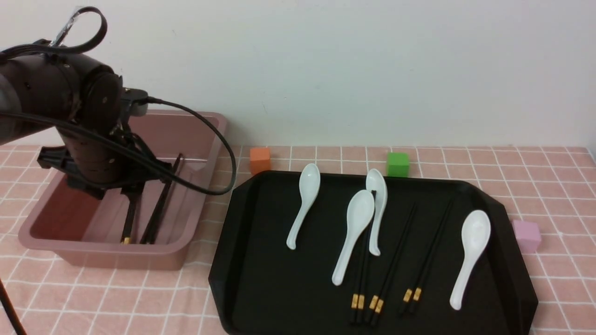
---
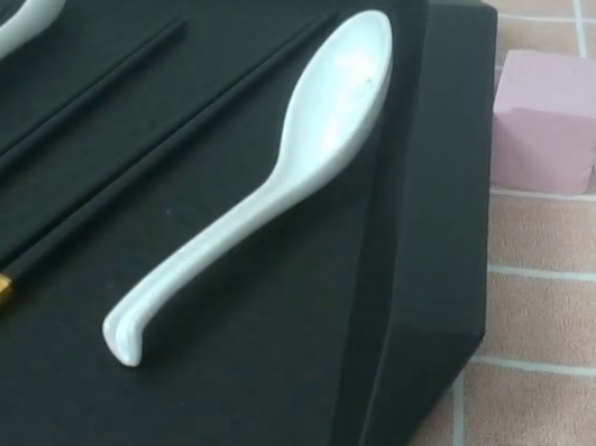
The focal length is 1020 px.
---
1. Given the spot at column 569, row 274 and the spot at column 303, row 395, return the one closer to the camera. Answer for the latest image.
spot at column 303, row 395
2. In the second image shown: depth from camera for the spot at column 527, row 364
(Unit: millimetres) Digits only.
341
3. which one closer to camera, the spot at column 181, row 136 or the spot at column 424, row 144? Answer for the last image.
spot at column 424, row 144
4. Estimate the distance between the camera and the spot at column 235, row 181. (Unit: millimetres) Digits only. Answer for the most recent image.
403
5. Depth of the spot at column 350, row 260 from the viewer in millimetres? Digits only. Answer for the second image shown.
367
